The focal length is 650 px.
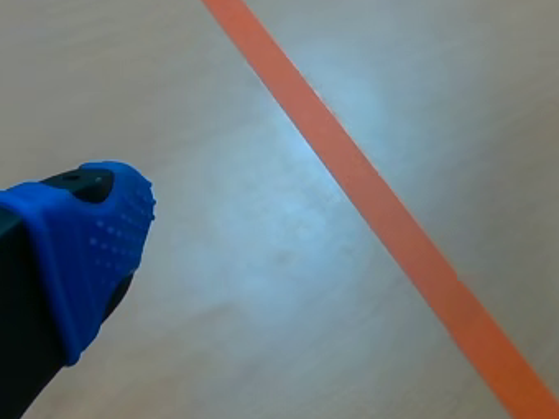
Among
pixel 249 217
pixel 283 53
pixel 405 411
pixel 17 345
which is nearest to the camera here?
pixel 17 345

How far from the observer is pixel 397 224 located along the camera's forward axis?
0.286 m

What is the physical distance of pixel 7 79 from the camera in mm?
319

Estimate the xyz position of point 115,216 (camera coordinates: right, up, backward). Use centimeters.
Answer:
(-2.4, -0.1, -10.0)

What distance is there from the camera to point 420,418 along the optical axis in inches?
9.88

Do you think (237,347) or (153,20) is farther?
(153,20)

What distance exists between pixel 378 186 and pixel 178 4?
14.6cm

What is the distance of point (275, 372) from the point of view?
0.259 m

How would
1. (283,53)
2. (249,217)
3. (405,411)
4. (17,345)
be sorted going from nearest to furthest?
(17,345), (405,411), (249,217), (283,53)

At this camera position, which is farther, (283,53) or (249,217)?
(283,53)

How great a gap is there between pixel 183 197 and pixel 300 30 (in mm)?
111

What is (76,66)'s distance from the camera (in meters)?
0.323

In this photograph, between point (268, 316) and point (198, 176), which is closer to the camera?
point (268, 316)

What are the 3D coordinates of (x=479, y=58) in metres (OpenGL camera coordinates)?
(0.105, 0.080, -0.327)

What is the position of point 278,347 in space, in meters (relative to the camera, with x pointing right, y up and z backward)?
(0.000, -0.055, -0.263)

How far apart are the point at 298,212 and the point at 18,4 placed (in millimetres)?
184

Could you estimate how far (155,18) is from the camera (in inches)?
13.24

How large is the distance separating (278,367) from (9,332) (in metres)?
0.184

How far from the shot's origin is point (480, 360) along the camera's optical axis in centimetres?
26.0

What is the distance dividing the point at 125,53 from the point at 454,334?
20.6cm

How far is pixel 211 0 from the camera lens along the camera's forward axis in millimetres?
342

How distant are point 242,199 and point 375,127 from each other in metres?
0.073

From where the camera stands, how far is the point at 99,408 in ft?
0.835
